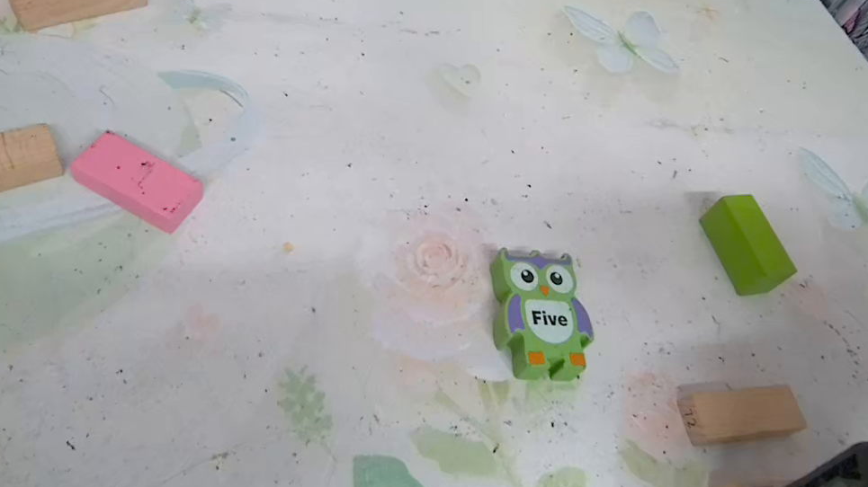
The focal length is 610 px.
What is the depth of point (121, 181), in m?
0.322
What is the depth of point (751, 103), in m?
0.569
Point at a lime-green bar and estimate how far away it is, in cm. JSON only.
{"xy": [747, 243], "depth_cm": 41.7}
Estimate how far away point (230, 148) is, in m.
0.371
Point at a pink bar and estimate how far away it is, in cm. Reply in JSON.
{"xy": [138, 181], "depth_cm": 32.5}
